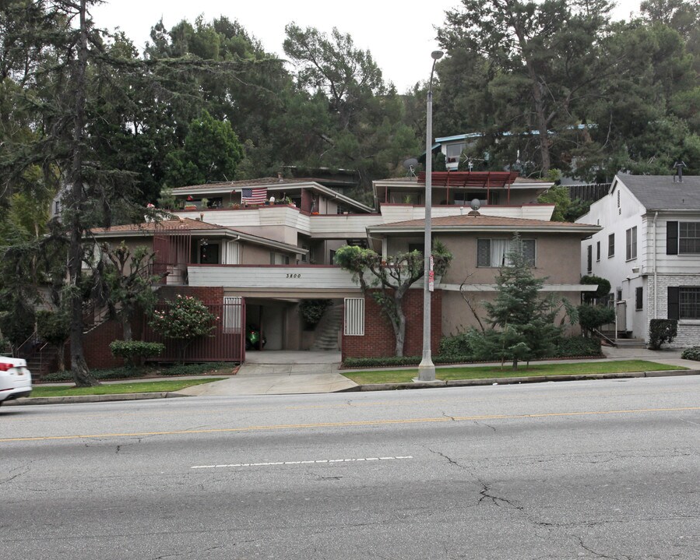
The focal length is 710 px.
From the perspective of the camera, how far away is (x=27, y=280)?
23.5m

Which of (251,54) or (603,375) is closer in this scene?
(603,375)

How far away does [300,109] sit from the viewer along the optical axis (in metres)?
58.1

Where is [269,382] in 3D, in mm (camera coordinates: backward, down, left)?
(-22594, 3257, 2586)

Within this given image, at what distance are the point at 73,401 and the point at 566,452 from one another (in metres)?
15.2

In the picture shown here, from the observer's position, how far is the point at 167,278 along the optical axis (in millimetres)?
29464

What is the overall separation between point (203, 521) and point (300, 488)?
50.6 inches

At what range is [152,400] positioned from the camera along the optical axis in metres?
18.9

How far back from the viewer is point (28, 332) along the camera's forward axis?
2859 cm

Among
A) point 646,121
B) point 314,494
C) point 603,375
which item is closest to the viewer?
point 314,494

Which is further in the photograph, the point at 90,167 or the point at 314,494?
the point at 90,167

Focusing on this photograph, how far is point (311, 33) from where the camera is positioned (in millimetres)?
63049

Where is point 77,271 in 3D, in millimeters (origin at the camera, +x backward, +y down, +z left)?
(-23479, -284, 9046)

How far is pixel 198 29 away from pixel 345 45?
13.6 meters

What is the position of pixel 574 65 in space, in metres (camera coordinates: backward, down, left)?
(-51.75, -15.72, -16.40)

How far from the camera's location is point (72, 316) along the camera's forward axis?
24.0 metres

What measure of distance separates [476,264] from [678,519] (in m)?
22.6

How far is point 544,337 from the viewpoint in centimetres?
2283

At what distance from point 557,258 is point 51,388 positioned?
19.4 metres

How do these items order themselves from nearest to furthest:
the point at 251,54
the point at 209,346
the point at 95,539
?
the point at 95,539 < the point at 209,346 < the point at 251,54

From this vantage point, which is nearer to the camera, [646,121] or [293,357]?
[293,357]

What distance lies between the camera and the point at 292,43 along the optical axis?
63298 millimetres

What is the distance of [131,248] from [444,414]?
23.1 metres
